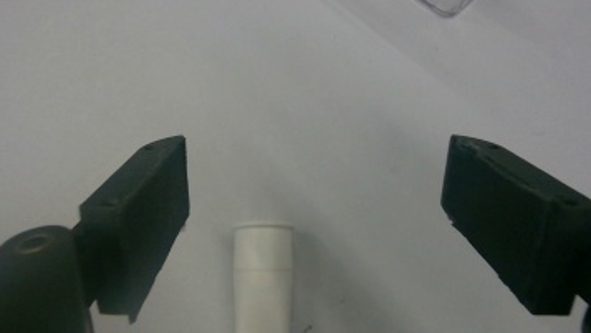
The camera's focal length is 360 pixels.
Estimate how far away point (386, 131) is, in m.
0.183
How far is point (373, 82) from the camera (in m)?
0.196
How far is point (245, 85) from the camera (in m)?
0.197
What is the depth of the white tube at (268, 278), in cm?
14.3
